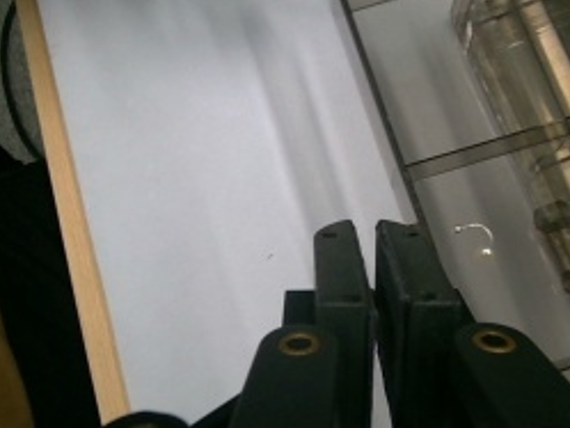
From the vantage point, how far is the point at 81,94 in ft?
0.76

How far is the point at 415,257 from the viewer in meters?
0.09

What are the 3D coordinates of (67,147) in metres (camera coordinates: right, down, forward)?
(-0.097, -0.029, 0.230)

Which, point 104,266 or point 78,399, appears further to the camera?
point 78,399

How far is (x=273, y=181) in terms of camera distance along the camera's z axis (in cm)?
21.2

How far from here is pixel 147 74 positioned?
23.1cm

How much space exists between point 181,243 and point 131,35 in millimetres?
103

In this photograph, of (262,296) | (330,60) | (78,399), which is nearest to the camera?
(262,296)

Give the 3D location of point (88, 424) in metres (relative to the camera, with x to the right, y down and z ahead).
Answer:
(-0.094, 0.101, 0.241)

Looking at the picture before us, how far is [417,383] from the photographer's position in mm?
75

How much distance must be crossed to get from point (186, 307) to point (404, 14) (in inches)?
6.35

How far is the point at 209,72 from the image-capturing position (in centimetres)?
22.8

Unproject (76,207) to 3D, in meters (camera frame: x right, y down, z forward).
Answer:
(-0.090, -0.003, 0.222)

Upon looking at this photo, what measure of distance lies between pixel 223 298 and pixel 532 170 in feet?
0.44

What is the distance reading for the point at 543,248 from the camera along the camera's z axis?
192 millimetres

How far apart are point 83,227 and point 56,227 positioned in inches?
4.03

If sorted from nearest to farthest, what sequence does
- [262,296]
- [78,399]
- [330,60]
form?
[262,296] < [330,60] < [78,399]

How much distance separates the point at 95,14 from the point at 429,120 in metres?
0.16

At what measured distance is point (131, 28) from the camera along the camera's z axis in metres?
0.24

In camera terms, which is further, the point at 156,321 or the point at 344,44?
the point at 344,44

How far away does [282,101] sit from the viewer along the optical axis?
22.1 centimetres

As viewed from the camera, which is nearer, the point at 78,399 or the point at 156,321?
the point at 156,321

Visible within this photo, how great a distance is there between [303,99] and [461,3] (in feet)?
0.26
